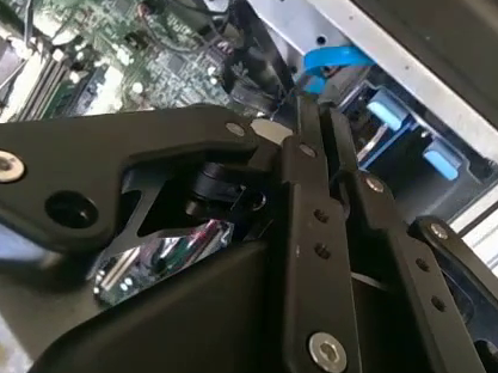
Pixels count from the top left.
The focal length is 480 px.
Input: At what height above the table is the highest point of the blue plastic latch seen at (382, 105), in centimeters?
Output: 15.0 cm
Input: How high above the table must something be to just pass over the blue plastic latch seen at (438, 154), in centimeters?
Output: 15.3 cm
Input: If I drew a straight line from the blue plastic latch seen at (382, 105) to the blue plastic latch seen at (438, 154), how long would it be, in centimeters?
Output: 3.1 cm
